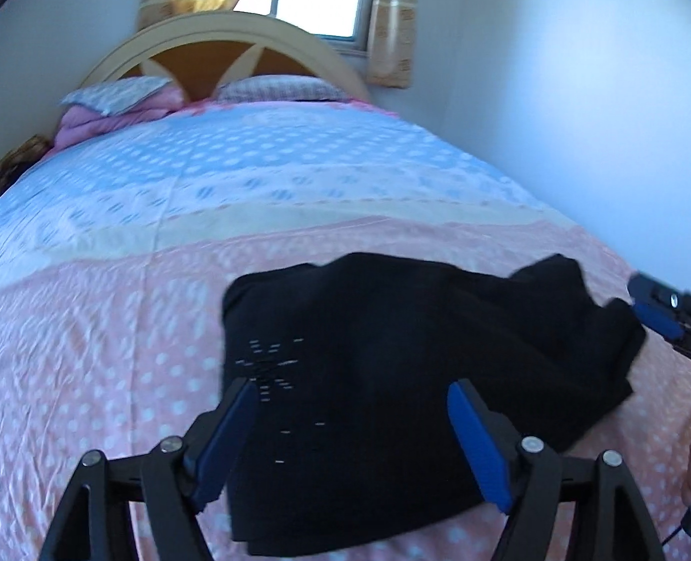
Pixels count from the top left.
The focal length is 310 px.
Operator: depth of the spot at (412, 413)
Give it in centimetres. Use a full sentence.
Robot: The camera is separated from the spot at (412, 413) by 13.2cm.
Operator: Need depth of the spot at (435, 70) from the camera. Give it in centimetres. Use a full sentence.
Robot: The spot at (435, 70) lies at roughly 165.9cm from the camera.
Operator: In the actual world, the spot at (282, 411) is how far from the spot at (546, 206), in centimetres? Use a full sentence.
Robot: The real-world distance between the spot at (282, 411) and the spot at (546, 206) is approximately 66.6cm.
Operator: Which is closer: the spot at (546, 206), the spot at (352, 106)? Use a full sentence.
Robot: Comparing how far the spot at (546, 206) and the spot at (352, 106) are from the camera, the nearer is the spot at (546, 206).
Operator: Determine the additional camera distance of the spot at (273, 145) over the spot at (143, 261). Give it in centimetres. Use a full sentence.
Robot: Along the optical axis, the spot at (273, 145) is offset behind the spot at (143, 261) by 32.8cm.
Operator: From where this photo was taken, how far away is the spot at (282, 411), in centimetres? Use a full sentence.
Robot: Looking through the camera, the spot at (282, 411) is about 13.7cm away.
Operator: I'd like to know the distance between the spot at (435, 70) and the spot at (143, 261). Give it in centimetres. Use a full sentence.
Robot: A string stretched from the spot at (435, 70) to the spot at (143, 261) would measure 213.5cm.
